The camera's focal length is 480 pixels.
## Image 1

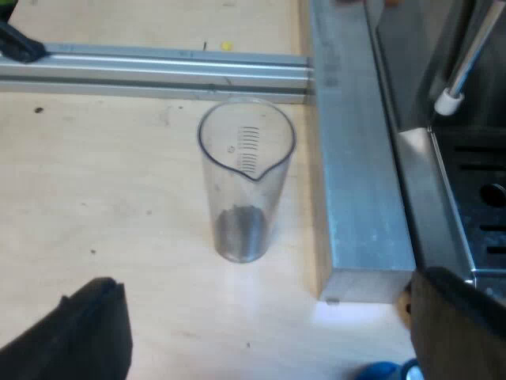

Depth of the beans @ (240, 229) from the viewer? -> 29.3 cm
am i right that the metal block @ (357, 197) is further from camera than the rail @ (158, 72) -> No
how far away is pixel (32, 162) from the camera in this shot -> 36.8 cm
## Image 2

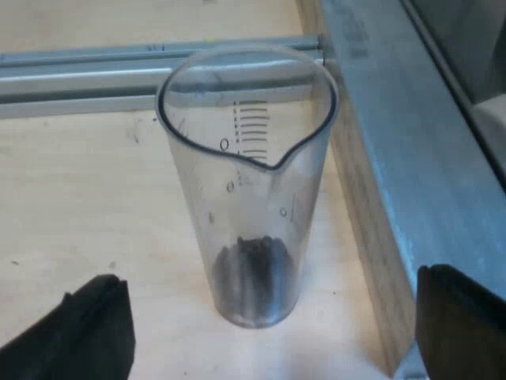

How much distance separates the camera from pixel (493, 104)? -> 22.9 cm
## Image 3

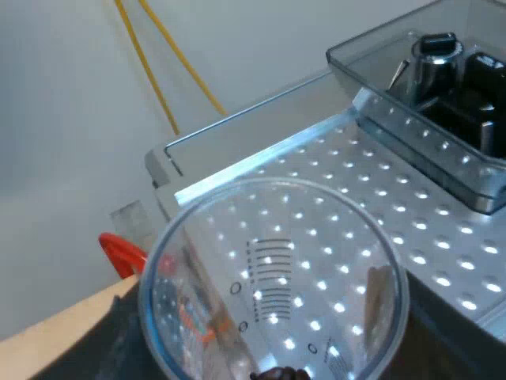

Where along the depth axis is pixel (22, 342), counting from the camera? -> 67.5 cm
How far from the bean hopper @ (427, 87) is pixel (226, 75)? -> 86.5 cm
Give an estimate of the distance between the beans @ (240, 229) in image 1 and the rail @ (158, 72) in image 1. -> 17.3 cm
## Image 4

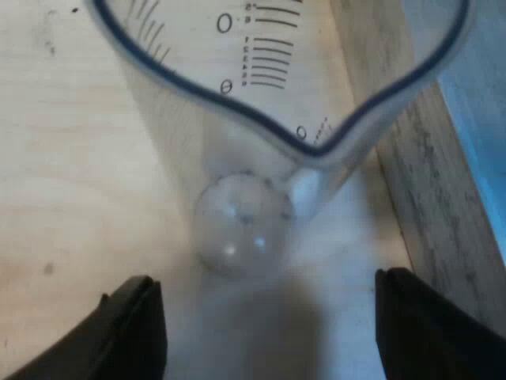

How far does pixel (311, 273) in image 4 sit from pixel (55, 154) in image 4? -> 9.9 cm
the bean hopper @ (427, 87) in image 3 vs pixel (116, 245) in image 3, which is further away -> Pixel (116, 245) in image 3
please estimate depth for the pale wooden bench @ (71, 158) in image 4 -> 17.1 cm
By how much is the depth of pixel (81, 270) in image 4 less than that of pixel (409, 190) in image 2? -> 3.9 cm
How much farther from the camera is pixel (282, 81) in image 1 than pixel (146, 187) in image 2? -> 13.5 cm
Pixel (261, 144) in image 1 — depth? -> 28.7 cm
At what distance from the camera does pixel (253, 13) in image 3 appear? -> 109.9 cm
